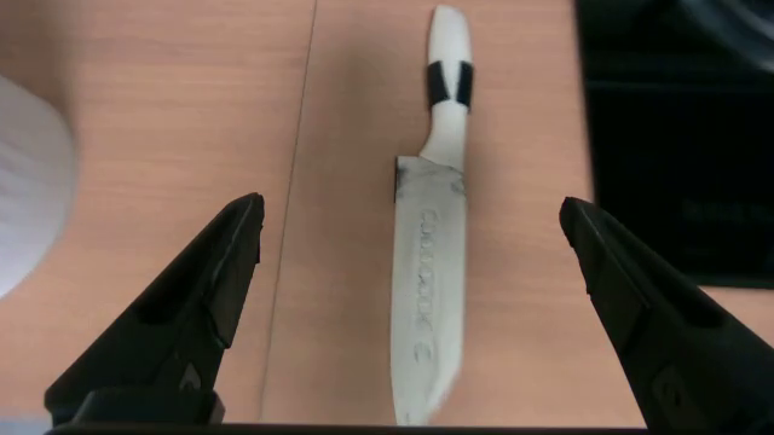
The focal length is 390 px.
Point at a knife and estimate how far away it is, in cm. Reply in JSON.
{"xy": [431, 204], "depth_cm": 24.3}
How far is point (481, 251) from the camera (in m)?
0.25
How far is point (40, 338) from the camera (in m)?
0.24
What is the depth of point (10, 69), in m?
0.32
